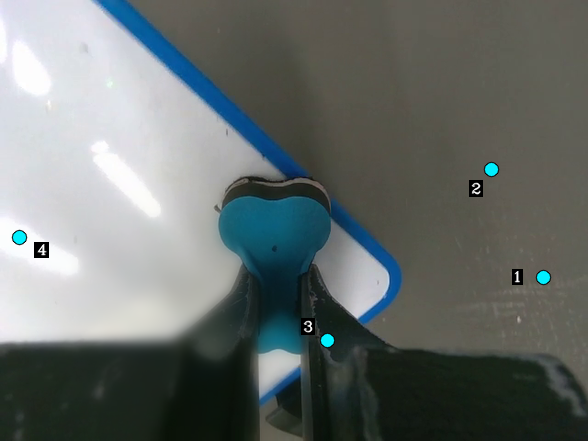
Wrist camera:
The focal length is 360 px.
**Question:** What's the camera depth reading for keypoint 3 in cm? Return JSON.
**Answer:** {"estimate_cm": 8.5}

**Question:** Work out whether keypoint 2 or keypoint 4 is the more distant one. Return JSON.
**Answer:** {"estimate": "keypoint 2"}

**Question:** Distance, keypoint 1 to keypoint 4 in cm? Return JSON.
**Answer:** {"estimate_cm": 24.5}

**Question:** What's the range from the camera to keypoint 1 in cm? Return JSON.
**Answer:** {"estimate_cm": 17.9}

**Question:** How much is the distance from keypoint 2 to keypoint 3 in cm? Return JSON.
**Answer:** {"estimate_cm": 14.4}

